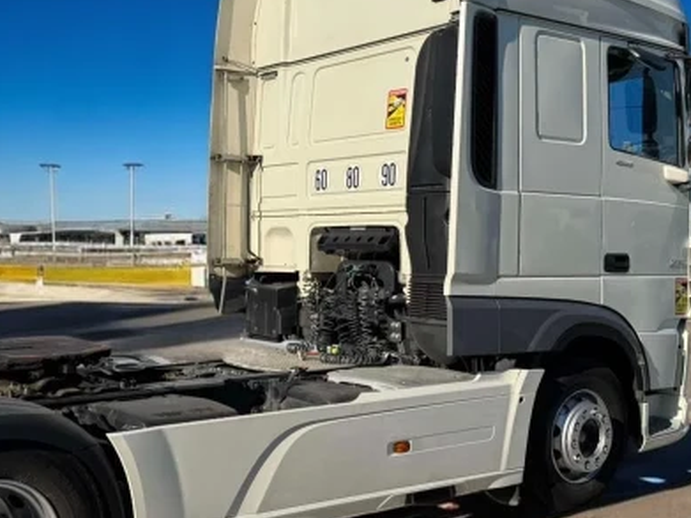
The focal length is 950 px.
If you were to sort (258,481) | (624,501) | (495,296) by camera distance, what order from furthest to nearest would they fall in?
(624,501) → (495,296) → (258,481)

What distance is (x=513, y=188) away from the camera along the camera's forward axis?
5526mm

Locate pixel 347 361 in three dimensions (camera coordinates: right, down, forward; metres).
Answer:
(0.01, 0.63, 5.89)

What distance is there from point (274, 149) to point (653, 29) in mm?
2650

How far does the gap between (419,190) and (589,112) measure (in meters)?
1.33

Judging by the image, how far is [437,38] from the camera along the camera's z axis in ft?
17.4

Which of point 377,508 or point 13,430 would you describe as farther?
point 377,508

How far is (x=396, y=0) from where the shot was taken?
5.81 metres

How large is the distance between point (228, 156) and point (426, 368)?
227 cm

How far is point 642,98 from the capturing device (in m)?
6.45

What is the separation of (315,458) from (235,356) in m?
1.74

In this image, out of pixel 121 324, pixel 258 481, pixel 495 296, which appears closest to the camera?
pixel 258 481

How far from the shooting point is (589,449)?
6108 millimetres

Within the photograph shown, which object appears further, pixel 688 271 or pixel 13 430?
pixel 688 271

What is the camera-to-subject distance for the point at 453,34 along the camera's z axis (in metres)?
5.24

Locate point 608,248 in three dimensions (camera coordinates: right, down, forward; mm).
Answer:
(1661, -66, 6178)

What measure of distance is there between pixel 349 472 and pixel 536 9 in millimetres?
2904

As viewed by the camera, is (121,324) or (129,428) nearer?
(129,428)

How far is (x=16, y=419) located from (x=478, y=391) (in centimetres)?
255

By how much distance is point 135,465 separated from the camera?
12.7ft

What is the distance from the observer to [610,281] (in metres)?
6.21

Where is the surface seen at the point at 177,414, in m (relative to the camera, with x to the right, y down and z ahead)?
(-0.75, 0.70, 4.20)

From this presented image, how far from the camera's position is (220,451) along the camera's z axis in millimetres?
4096
